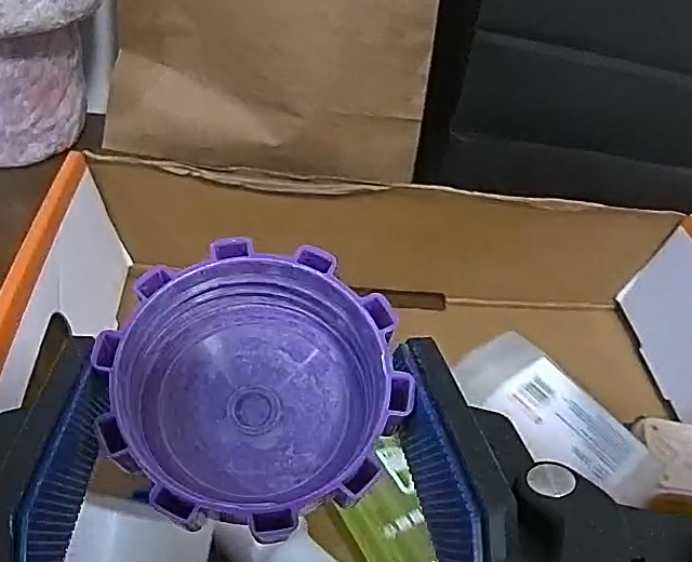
Prompt: please estimate depth for the spot at pixel (583, 88)
A. 188 mm
B. 373 mm
Response: B. 373 mm

Prompt: Camera-wise, the spot at pixel (43, 244) or the spot at pixel (675, 50), which is closer?
A. the spot at pixel (675, 50)
B. the spot at pixel (43, 244)
Response: B. the spot at pixel (43, 244)

Prompt: what is distance of the spot at pixel (678, 305) to the camera
A. 331 mm
B. 681 mm
Response: A. 331 mm

